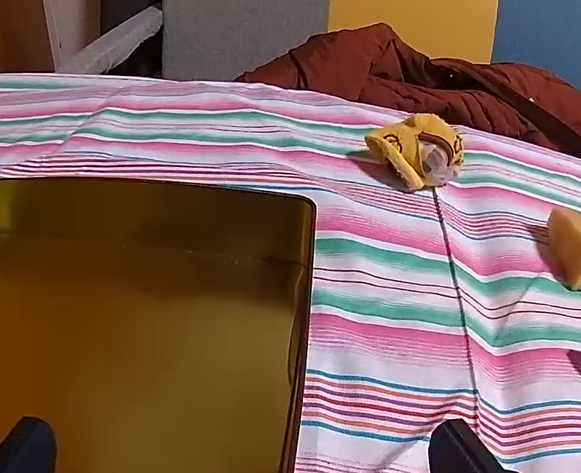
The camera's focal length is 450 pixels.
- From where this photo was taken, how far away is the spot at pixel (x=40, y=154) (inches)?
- 15.0 inches from the camera.
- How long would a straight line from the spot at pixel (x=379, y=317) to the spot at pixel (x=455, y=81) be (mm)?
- It comes to 488 millimeters.
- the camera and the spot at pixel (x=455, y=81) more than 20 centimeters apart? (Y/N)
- Y
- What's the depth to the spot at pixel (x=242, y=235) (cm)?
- Looks like 26.9 centimeters.
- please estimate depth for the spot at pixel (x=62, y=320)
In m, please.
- I'd say 0.233 meters.
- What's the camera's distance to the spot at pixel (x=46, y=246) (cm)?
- That's 28.1 centimeters.
